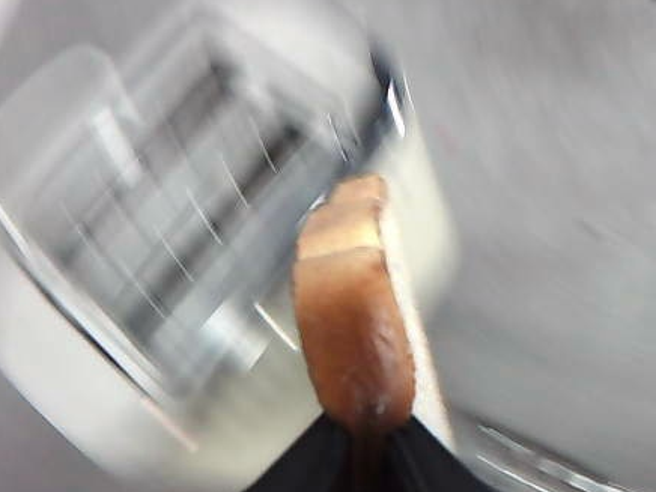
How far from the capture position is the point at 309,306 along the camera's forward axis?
0.357 ft

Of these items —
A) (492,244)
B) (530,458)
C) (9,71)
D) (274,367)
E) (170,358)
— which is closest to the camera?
(170,358)

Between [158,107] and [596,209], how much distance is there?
0.994 feet

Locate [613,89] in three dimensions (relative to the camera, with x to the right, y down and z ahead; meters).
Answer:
(0.215, -0.118, 0.514)

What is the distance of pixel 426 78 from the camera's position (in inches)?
22.27

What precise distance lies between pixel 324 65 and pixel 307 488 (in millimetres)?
301

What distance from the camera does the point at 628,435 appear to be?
1.365ft

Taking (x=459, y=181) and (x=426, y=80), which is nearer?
(x=459, y=181)

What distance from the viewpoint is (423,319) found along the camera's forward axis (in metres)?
0.49

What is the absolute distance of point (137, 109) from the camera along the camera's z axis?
1.285ft

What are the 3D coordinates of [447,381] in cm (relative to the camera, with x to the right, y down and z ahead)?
(8.3, 9.4, 46.4)

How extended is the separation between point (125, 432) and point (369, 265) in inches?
9.69

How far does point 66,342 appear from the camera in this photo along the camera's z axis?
342 mm

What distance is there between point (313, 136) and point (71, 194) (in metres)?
0.14

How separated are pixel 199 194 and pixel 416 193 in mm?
124

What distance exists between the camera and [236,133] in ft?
1.21

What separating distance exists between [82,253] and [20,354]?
6.4 cm

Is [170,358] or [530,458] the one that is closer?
[170,358]

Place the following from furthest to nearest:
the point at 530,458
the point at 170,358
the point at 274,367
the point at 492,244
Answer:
the point at 492,244 → the point at 530,458 → the point at 274,367 → the point at 170,358

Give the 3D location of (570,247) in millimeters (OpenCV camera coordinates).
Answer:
(172, 1, 475)

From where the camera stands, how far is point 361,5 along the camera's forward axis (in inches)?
24.19

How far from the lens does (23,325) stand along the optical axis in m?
0.35

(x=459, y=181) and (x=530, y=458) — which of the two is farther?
(x=459, y=181)
